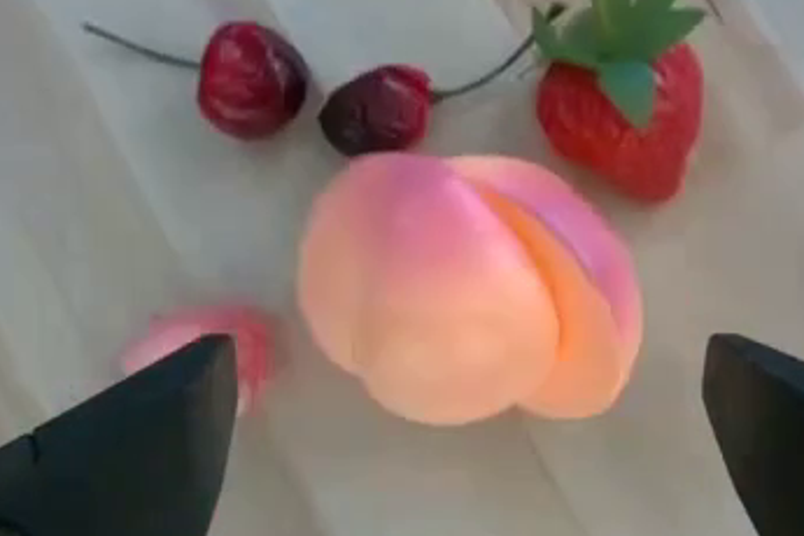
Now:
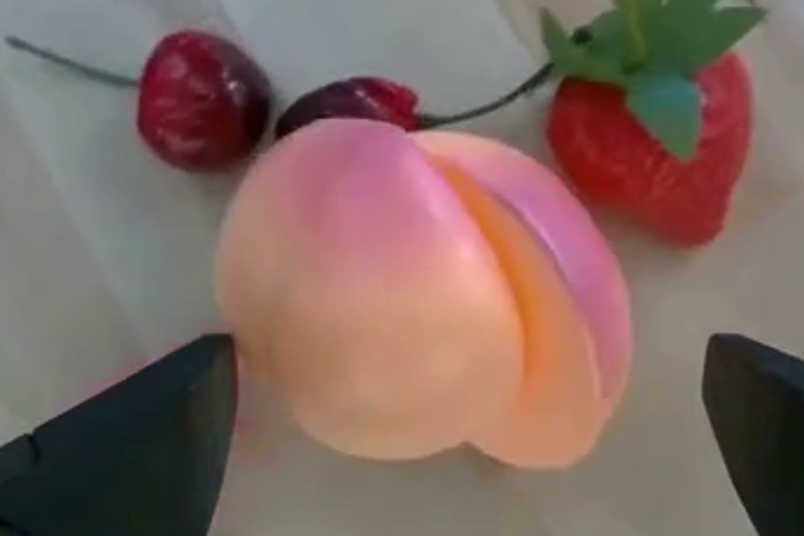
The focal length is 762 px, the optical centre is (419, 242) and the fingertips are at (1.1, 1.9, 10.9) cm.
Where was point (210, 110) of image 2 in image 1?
[258, 87]
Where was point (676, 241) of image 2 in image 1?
[643, 198]
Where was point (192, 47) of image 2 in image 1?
[243, 36]
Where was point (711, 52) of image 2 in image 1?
[667, 43]
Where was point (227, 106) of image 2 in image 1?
[272, 83]
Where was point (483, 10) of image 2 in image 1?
[481, 0]
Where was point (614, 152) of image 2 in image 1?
[588, 125]
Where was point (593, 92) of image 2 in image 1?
[572, 74]
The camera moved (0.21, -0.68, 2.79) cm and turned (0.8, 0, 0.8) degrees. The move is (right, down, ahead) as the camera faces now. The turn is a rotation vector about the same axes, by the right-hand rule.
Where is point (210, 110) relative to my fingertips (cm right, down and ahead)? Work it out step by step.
Same point in image 1: (258, 87)
Lens distortion: small
With the camera's turn undone = (258, 87) rotated by (-0.8, 0, -0.8) degrees = (256, 100)
Shift in x = 256 - 210 = 46 px
Pixels from centre = 256 - 419 = -163 px
Depth = (focal length × move right - pixels from centre × move ahead) / shift = (762 × 0.21 - (-163) × 2.79) / 46 = (160.02 - (-454.77)) / 46 = 614.79 / 46 = 13.4 cm
Right of the camera = (x - centre x) × depth / focal length = (210 - 419) × 13.4 / 762 = -3.7 cm
Down from the camera = (y - centre y) × depth / focal length = (110 - 242) × 13.4 / 762 = -2.3 cm
Offset = (right, down, depth) - fingertips = (-3.7, -2.3, 13.4) - (1.1, 1.9, 10.9) = (-4.8, -4.2, 2.5) cm
Is that point where the fingertips would close? no
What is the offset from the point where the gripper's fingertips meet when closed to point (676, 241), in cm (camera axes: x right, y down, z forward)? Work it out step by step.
Same point in image 1: (643, 198)
Lens distortion: small
With the camera's turn undone = (643, 198) rotated by (-0.8, 0, -0.8) degrees = (642, 206)
Shift in y = 206 - 241 = -35 px
Pixels from centre = 206 - 242 = -36 px
Depth = (focal length × move down - pixels from centre × move ahead) / shift = (762 × (-0.68) - (-36) × 2.79) / (-35) = (-518.16 - (-100.44)) / (-35) = -417.72 / (-35) = 11.9 cm
Right of the camera = (x - centre x) × depth / focal length = (676 - 419) × 11.9 / 762 = 4.0 cm
Down from the camera = (y - centre y) × depth / focal length = (241 - 242) × 11.9 / 762 = 0.0 cm
Offset = (right, down, depth) - fingertips = (4.0, 0.0, 11.9) - (1.1, 1.9, 10.9) = (2.9, -1.9, 1.0) cm
Is that point where the fingertips would close? no
